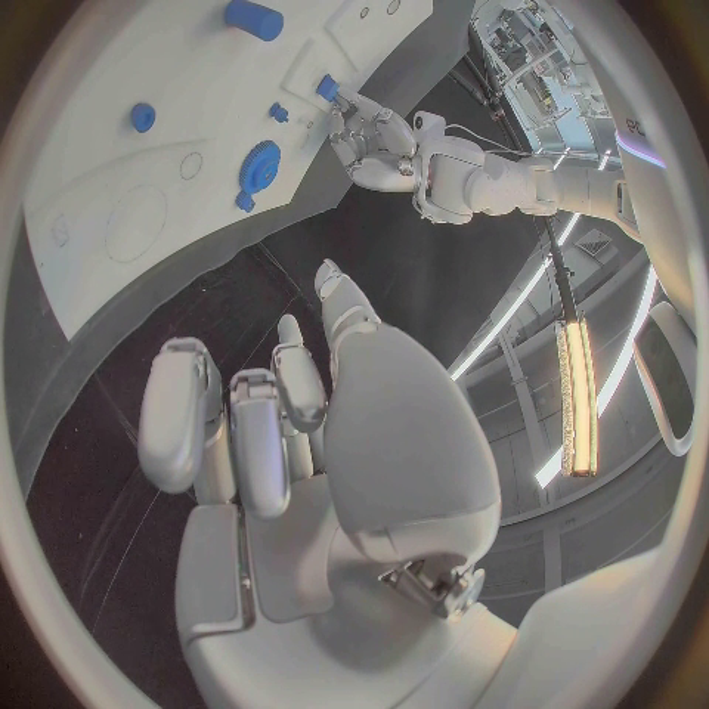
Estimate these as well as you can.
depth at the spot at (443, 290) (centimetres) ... 110.1
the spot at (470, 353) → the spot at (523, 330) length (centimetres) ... 116.2
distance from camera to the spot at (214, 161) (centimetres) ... 13.7
